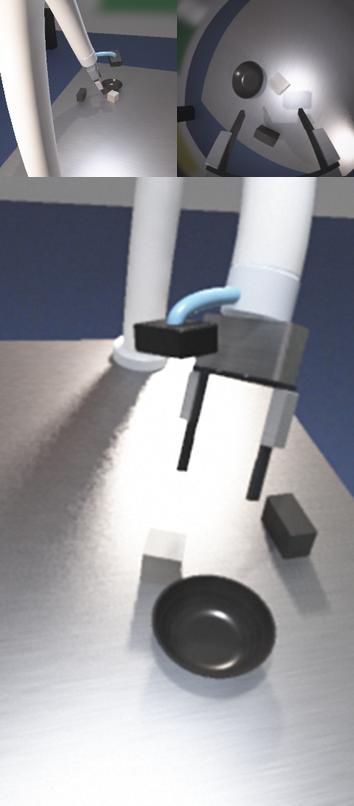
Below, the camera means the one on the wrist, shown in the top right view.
The block near (266, 135) appears at a camera distance of one hundred eighty-two millimetres.
Measured from the camera, the cube near (278, 84) is one hundred seventy-five millimetres away.
The distance between the lens and the bowl near (247, 80) is two hundred forty-six millimetres.
Along the optical axis, point (251, 117) lies beyond point (292, 73) by thirty-nine millimetres.
Of the pair point (347, 83) and point (206, 118), the one farther out is point (206, 118).
The range from the camera to point (204, 120) is one thousand seven hundred forty-eight millimetres.
Point (338, 117) sits one hundred forty-five millimetres from the camera.
